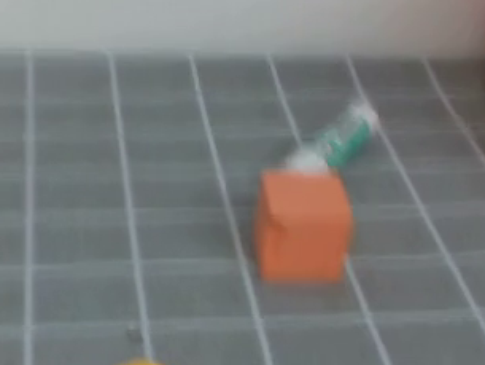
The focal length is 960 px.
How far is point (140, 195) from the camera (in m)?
0.489
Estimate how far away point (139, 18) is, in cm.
60.3
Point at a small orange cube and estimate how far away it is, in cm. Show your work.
Position in the image: (304, 223)
Opposite edges: (303, 174), (303, 281)
Apparent span = 281 - 174 = 107 px
Actual span ≈ 4.9 cm
Distance from the camera = focal length * actual span / apparent span = 960 * 4.9 / 107 = 44.0 cm
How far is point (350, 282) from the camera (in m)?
0.444
